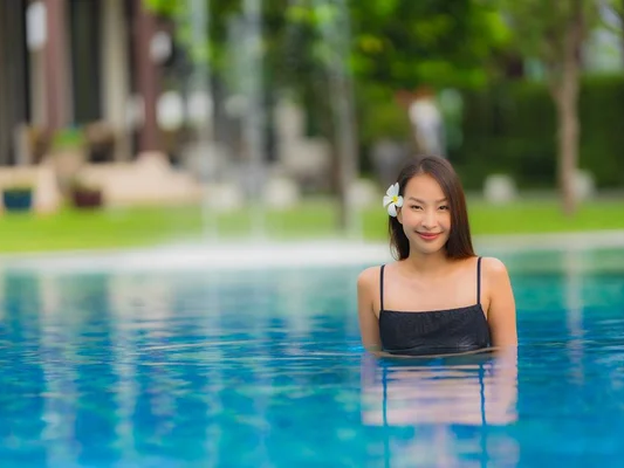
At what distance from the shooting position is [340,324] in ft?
44.7

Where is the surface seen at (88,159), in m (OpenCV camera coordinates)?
(-6.78, -2.25, 50.72)

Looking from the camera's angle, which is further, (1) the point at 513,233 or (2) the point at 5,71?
(2) the point at 5,71

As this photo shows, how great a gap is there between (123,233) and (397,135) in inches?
1009

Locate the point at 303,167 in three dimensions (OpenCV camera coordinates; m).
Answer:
(-0.28, -2.29, 58.00)

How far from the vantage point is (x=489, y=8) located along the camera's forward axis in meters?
34.4

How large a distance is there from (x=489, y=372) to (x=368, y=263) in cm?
1313

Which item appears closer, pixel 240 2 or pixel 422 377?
pixel 422 377

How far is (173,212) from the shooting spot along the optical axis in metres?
41.1

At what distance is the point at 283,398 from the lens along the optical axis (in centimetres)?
887

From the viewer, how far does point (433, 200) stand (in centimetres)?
832

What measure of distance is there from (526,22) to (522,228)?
21.9 ft

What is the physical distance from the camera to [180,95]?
71.2 metres

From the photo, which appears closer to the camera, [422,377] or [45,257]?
[422,377]

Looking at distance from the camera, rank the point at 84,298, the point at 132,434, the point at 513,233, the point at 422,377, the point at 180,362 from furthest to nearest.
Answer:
the point at 513,233 → the point at 84,298 → the point at 180,362 → the point at 422,377 → the point at 132,434

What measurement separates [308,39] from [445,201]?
980 inches

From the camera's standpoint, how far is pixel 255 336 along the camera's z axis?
1276 centimetres

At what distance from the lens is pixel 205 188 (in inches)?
1900

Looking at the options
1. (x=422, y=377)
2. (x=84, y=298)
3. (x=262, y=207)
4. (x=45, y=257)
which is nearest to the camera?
(x=422, y=377)

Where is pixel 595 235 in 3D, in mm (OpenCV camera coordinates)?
(4534, 28, 26818)

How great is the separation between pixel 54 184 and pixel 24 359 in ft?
98.1

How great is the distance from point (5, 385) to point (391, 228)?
259 centimetres

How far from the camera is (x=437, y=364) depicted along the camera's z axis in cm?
929
